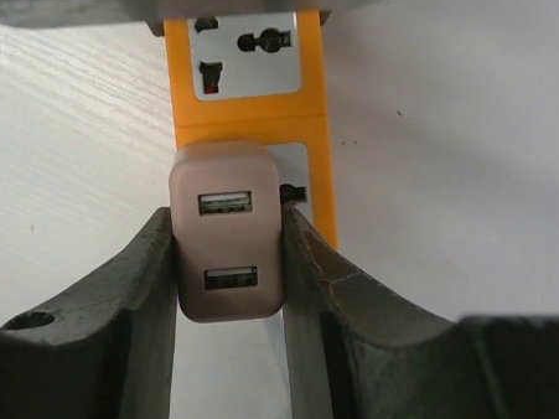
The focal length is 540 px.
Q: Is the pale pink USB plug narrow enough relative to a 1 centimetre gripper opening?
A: No.
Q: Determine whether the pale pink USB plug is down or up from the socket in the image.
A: Down.
